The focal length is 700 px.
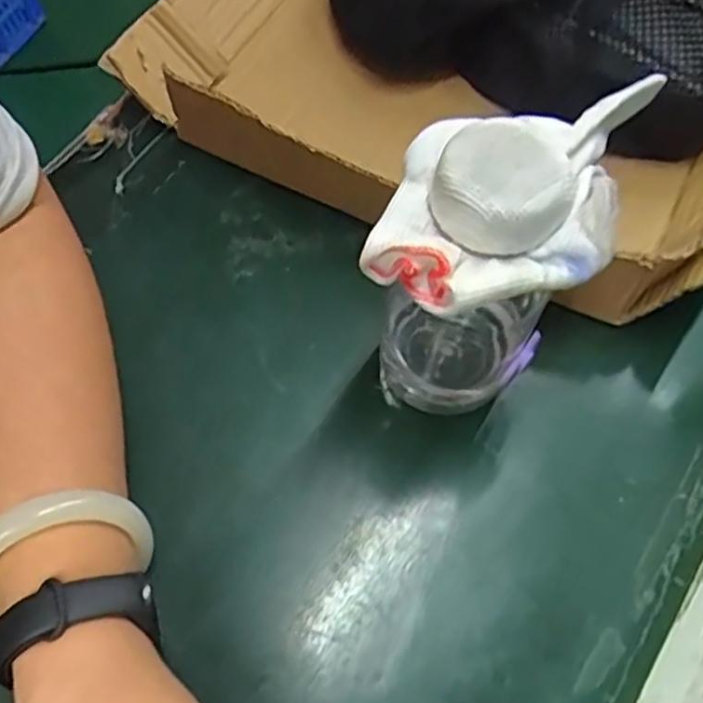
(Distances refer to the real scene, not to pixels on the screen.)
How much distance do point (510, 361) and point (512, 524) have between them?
0.080 meters

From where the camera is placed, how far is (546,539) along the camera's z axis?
326 millimetres

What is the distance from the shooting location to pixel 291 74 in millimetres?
478

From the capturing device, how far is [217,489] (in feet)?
1.072

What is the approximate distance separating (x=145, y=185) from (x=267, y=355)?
13.6 centimetres

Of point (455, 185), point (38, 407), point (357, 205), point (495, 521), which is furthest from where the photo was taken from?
point (357, 205)

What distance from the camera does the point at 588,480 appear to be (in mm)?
339

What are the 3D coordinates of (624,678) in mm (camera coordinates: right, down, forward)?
(114, 137, 295)

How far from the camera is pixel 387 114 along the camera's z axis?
17.41 inches

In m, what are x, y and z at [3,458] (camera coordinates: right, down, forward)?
(-0.135, 0.042, 0.264)

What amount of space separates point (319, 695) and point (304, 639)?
0.023 meters

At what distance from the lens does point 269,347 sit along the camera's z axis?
358mm

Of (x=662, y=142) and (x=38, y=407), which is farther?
(x=662, y=142)

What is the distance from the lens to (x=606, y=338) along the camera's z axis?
14.72 inches

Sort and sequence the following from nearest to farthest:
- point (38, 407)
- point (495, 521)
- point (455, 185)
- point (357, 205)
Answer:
point (455, 185)
point (38, 407)
point (495, 521)
point (357, 205)

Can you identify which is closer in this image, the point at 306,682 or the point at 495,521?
the point at 306,682

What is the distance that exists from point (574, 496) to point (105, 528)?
8.39 inches

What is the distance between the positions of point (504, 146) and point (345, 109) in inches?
10.00

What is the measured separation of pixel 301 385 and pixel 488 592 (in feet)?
0.428

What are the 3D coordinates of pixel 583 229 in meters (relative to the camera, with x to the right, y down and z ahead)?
(0.077, -0.040, 0.238)

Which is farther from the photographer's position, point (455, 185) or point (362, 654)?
point (362, 654)

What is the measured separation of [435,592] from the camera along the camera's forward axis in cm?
31.1

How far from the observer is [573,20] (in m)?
0.382
